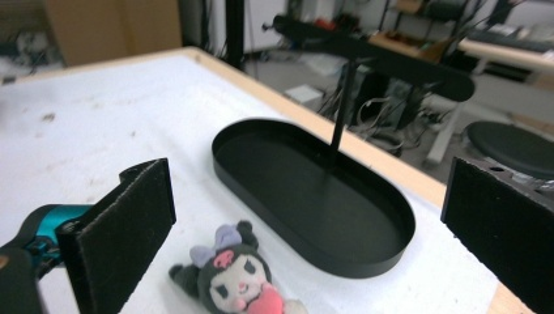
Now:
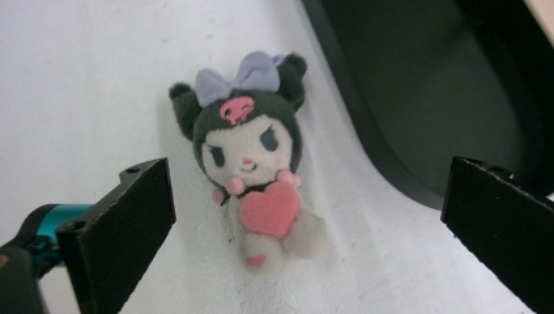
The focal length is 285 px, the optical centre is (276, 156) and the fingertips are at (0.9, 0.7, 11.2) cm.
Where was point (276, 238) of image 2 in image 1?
out of view
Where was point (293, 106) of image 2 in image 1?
[254, 247]
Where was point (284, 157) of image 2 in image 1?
[261, 275]
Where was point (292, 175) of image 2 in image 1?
[270, 284]
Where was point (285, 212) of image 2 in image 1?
[276, 303]
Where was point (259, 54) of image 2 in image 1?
[224, 226]
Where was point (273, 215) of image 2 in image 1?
[270, 306]
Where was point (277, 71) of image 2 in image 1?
[237, 231]
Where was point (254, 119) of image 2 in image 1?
[236, 259]
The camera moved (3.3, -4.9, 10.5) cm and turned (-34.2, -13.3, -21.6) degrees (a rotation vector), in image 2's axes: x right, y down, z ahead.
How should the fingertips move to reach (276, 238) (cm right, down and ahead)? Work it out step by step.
Same point in image 1: out of view, so can't triangulate
Estimated depth ≈ 13.4 cm
Right of the camera = (x - centre x) * depth / focal length = (276 - 276) * 13.4 / 285 = 0.0 cm
Down from the camera = (y - centre y) * depth / focal length = (238 - 156) * 13.4 / 285 = 3.9 cm
From the fingertips = (right, down, depth) - fingertips = (0.0, 3.9, 13.4) - (0.9, 0.7, 11.2) = (-0.9, 3.2, 2.2) cm
If I closed now, would that point be between the fingertips? no
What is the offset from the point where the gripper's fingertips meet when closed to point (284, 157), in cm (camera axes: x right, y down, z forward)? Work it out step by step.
Same point in image 1: (261, 275)
Lens distortion: small
Without the rotation = (261, 275) rotated by (34.2, 13.3, 21.6) degrees = (318, 101)
Shift in y = 101 - 157 = -56 px
Pixels from centre = 101 - 156 = -55 px
Depth = (focal length * move down - pixels from centre * move ahead) / shift = (285 * (-4.9) - (-55) * 10.5) / (-56) = (-1396.5 - (-577.5)) / (-56) = -819 / (-56) = 14.6 cm
Right of the camera = (x - centre x) * depth / focal length = (284 - 276) * 14.6 / 285 = 0.4 cm
Down from the camera = (y - centre y) * depth / focal length = (157 - 156) * 14.6 / 285 = 0.1 cm
From the fingertips = (right, down, depth) - fingertips = (0.4, 0.1, 14.6) - (0.9, 0.7, 11.2) = (-0.5, -0.6, 3.4) cm
If I closed now, would that point be between the fingertips? no
